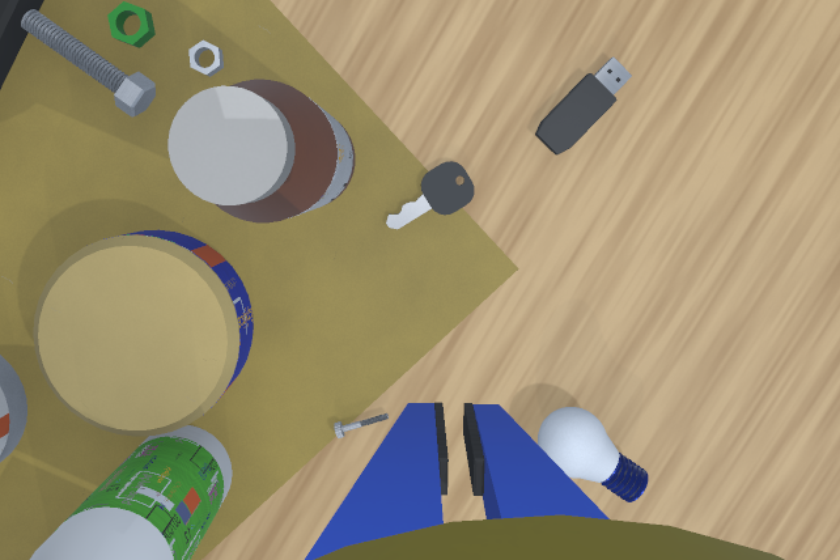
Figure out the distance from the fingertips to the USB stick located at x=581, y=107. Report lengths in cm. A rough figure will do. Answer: 18 cm
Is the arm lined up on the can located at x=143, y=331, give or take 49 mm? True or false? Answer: false
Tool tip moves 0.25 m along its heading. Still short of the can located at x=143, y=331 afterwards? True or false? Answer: false
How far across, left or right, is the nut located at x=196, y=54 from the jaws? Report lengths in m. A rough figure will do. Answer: left by 0.10 m
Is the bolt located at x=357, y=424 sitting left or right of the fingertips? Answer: left
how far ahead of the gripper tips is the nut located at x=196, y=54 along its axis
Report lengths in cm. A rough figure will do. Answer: 15 cm
